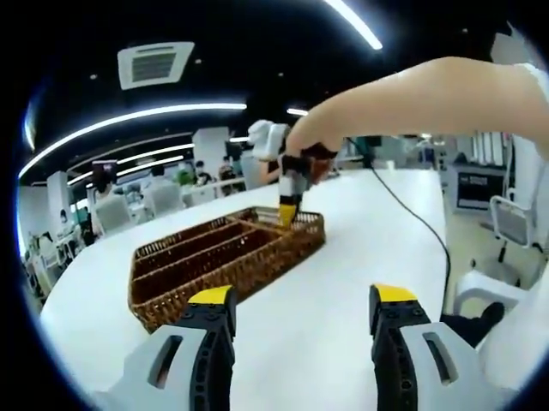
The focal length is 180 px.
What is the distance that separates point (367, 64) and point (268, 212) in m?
3.212

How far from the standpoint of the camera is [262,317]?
6.94 inches

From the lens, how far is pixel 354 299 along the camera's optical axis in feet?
0.604

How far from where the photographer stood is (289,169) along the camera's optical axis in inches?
11.18

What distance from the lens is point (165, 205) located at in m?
1.759

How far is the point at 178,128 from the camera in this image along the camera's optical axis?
3.058 m

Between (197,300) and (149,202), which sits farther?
(149,202)

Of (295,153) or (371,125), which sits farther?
(295,153)

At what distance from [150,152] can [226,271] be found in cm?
445.8

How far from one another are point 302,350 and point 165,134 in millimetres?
4326

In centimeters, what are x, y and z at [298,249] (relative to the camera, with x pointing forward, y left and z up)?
(28.3, -0.8, -6.1)

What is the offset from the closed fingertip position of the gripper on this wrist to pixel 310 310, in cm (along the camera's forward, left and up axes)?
(5.6, -2.1, -6.0)

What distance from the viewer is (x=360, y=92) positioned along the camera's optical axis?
194 millimetres

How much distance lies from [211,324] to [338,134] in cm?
27.4

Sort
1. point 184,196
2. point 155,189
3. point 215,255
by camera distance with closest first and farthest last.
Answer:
point 215,255
point 155,189
point 184,196

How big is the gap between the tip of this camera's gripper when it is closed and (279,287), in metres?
0.116

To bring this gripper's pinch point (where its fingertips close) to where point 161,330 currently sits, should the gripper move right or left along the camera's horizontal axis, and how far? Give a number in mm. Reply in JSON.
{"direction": "left", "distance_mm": 59}

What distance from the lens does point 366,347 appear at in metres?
0.118

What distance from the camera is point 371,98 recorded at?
0.185 metres

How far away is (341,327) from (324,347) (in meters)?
0.028

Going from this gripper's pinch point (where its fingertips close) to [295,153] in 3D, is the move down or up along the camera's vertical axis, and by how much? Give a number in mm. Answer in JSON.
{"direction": "up", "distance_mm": 141}

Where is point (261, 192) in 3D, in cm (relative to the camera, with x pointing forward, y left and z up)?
(109.1, 19.9, 11.4)

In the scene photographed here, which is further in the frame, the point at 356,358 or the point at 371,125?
the point at 371,125

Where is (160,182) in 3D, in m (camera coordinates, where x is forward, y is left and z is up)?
(1.715, 1.580, 0.335)

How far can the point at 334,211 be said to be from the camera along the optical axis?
0.517 m

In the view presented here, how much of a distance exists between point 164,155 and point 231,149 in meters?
1.719

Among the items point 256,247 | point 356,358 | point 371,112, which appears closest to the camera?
point 356,358
